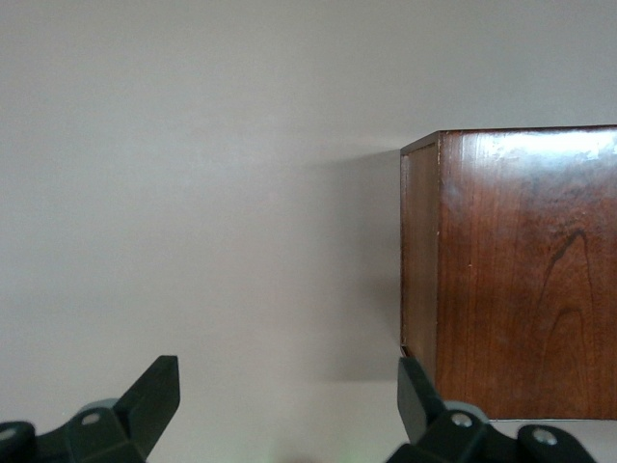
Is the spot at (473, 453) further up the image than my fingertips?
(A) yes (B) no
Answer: (B) no
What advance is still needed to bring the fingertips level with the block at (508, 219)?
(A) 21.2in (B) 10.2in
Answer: (B) 10.2in
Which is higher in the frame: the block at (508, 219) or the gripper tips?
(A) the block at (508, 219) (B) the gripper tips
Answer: (A) the block at (508, 219)
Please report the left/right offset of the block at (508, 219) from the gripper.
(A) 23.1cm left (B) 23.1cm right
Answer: (B) 23.1cm right
